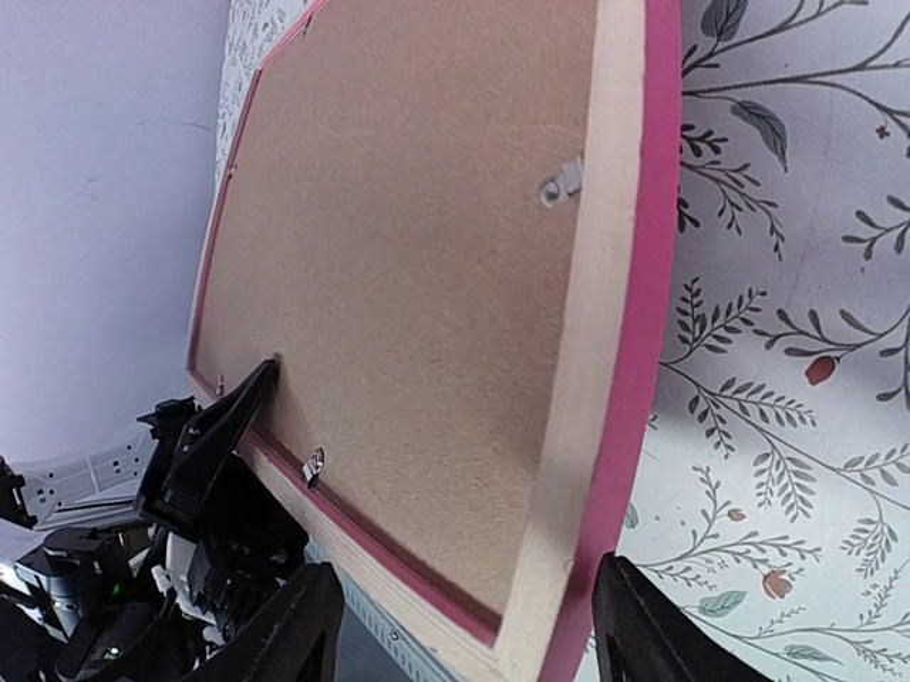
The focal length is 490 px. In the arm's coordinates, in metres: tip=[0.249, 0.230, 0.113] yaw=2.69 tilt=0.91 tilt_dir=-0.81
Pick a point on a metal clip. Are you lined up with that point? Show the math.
Metal clip: pixel (563, 185)
Spot straight below the gripper: (519, 556)
Offset right in the image: about -0.013 m, after correcting for the viewing angle (in raw pixels, the point is right of the landing spot)
Offset up in the image: about 0.086 m
Image right, in the arm's axes = (cos(yaw), sin(yaw)) = (cos(2.69), sin(2.69)) = (-0.900, 0.436)
Image up, in the arm's axes = (-sin(yaw), cos(yaw)) = (-0.436, -0.900)
Move = offset right * image right + offset up * image up = -0.013 * (-0.900, 0.436) + 0.086 * (-0.436, -0.900) = (-0.026, -0.083) m
Goal = tip + move = (0.249, 0.230) + (-0.026, -0.083) = (0.223, 0.147) m
Length of the move = sqrt((-0.026)^2 + (-0.083)^2) = 0.087 m
Lined up (within 0.02 m)? 0.087 >= 0.02, so no
